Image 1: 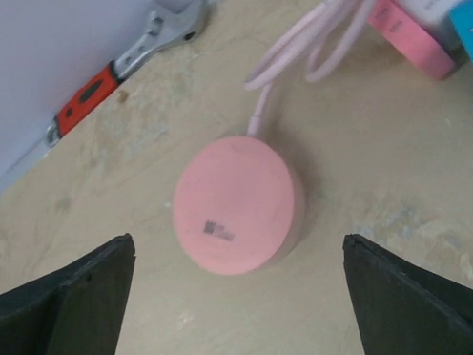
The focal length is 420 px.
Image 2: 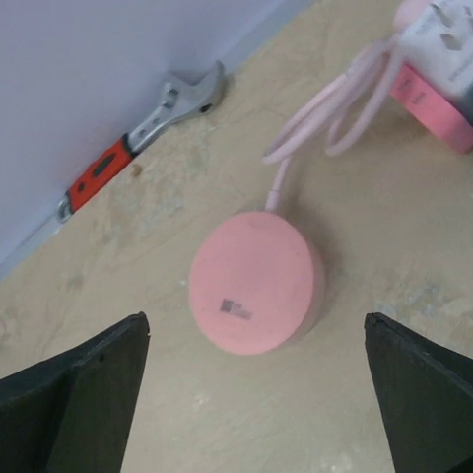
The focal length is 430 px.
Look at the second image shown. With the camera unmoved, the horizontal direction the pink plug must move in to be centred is left.
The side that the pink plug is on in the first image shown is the right.
